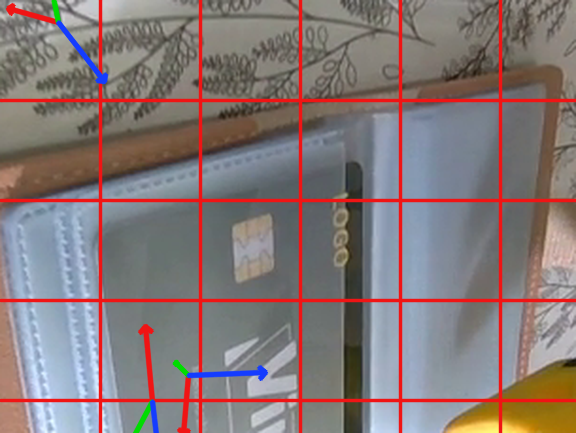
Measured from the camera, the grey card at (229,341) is 5.2 inches away.
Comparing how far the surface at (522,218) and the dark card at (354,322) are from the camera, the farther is the surface at (522,218).
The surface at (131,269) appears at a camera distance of 4.5 inches.
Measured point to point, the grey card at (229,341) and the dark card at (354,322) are 1.3 inches apart.
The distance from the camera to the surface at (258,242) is 5.1 inches.
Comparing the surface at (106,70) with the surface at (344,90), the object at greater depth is the surface at (344,90).
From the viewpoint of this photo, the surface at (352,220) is 5.7 inches away.
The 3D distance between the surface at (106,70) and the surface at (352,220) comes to 2.2 inches.
